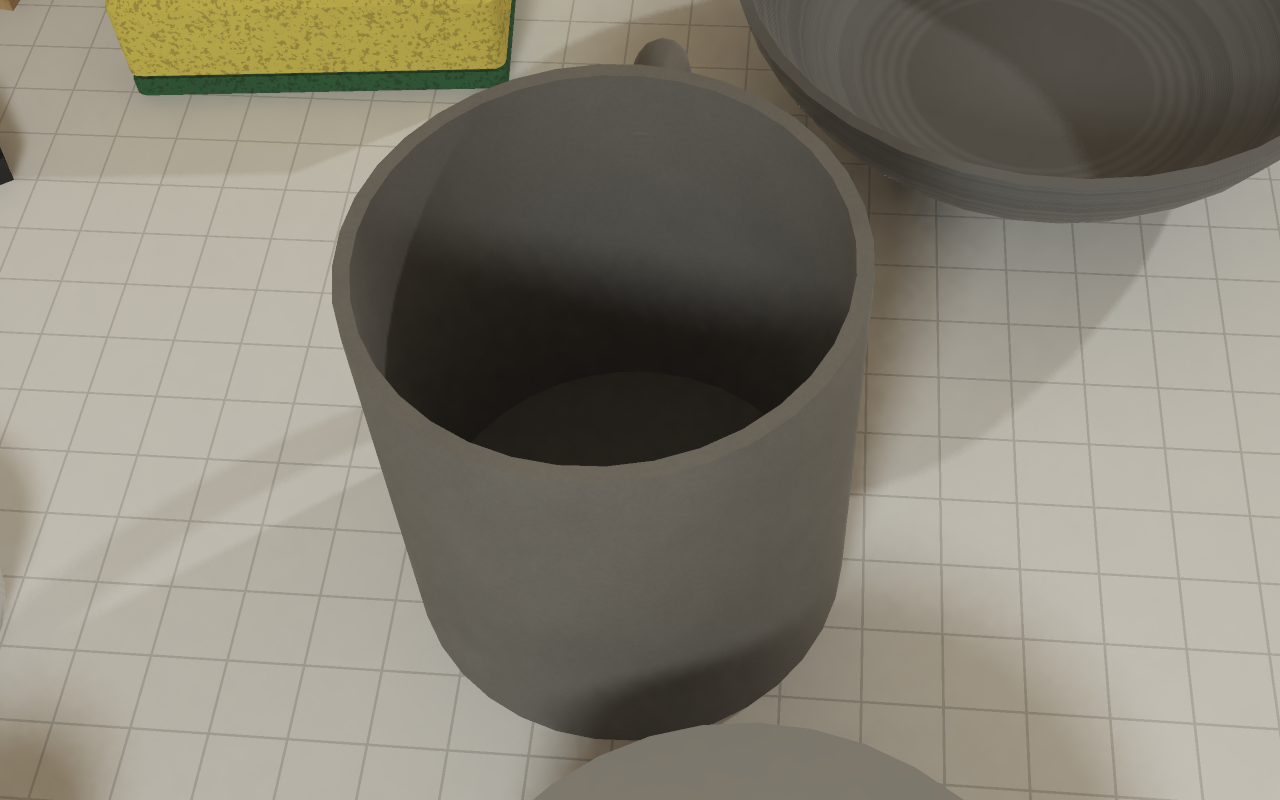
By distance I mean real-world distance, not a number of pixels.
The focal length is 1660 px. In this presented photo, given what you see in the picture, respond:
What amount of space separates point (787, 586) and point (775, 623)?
0.011 meters

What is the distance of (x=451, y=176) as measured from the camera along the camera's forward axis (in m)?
0.309

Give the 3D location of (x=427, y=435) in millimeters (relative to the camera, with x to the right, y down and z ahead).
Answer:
(-33, 6, 259)

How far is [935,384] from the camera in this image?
1.242 ft

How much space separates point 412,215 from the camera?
305mm

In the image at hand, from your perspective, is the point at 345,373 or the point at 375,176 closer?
the point at 375,176

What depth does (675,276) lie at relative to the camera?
349 millimetres

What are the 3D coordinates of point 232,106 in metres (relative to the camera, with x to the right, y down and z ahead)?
(-0.108, -0.078, 0.440)

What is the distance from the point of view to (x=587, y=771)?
27.7 centimetres

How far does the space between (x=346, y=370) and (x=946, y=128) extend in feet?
0.531

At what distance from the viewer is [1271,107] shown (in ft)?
1.309

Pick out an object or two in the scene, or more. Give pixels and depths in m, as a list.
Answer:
- mug (612, 344): 0.371 m

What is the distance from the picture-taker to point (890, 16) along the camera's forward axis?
0.442 metres

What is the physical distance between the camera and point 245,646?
34.7 cm

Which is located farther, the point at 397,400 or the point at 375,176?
the point at 375,176

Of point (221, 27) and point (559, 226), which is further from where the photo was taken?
point (221, 27)

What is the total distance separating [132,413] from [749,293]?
5.84 inches

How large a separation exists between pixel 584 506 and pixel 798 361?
9.6cm
